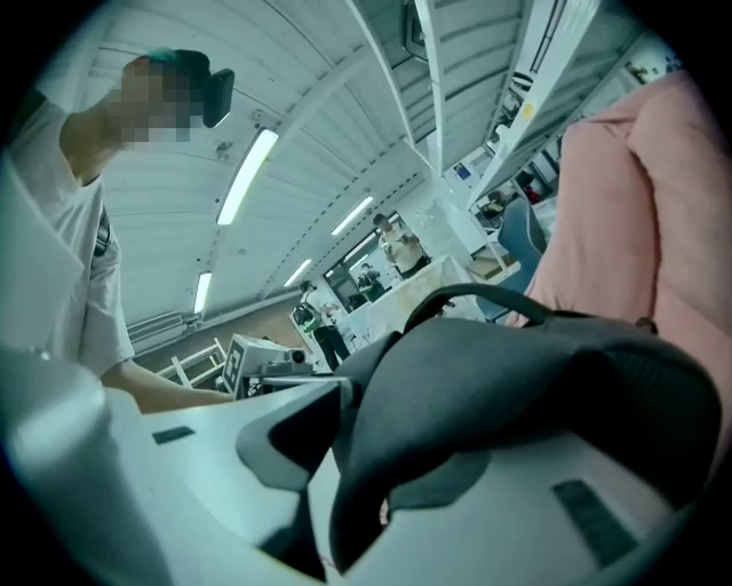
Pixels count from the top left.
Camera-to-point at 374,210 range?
~4.37 metres
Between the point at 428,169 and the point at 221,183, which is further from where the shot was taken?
The point at 428,169
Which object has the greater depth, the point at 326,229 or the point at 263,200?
The point at 326,229
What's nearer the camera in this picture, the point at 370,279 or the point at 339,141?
The point at 339,141
